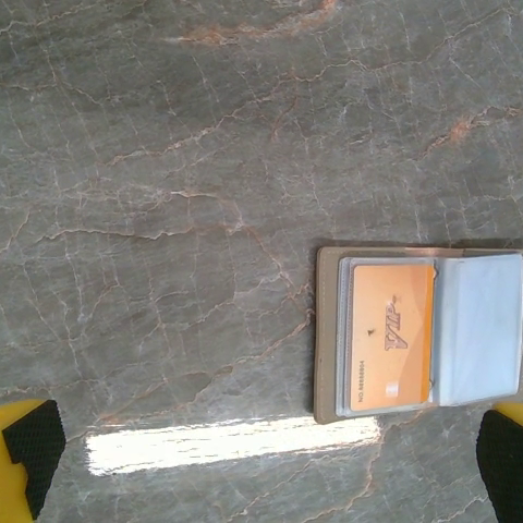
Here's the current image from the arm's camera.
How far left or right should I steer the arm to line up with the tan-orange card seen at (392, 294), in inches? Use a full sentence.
Lining my fingers up with the tan-orange card seen at (392, 294) takes a sideways move of 2.8 in right.
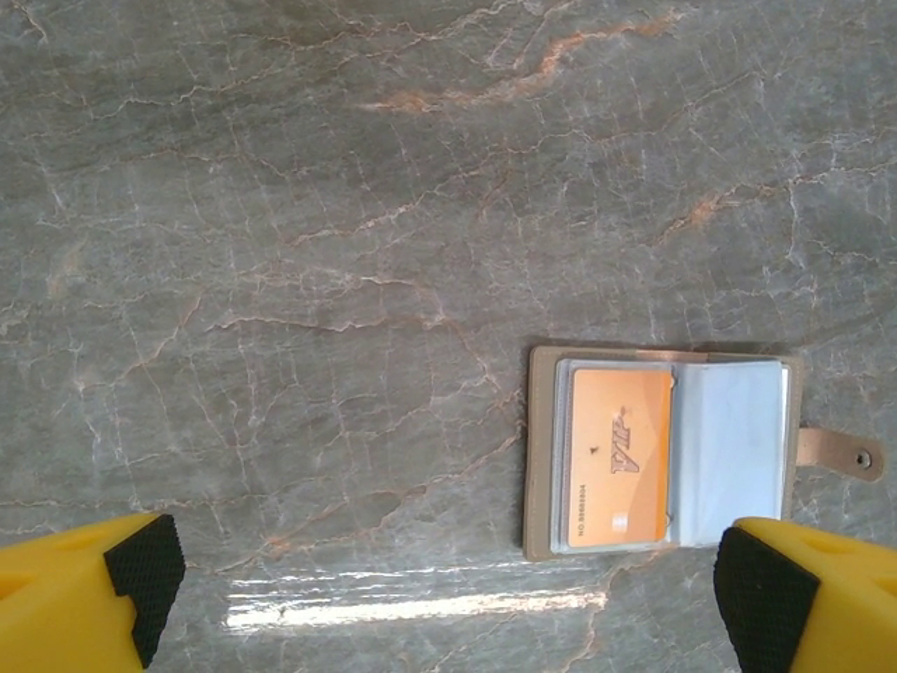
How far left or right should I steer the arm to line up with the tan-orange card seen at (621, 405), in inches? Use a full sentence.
Lining my fingers up with the tan-orange card seen at (621, 405) takes a sideways move of 3.3 in right.
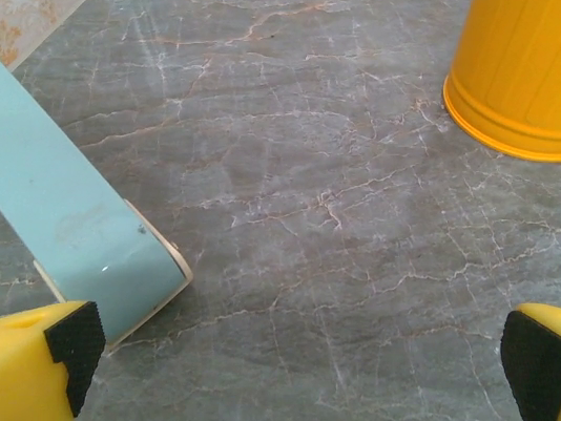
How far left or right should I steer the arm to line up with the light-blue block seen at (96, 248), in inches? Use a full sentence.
Lining my fingers up with the light-blue block seen at (96, 248) takes a sideways move of 2.7 in left.
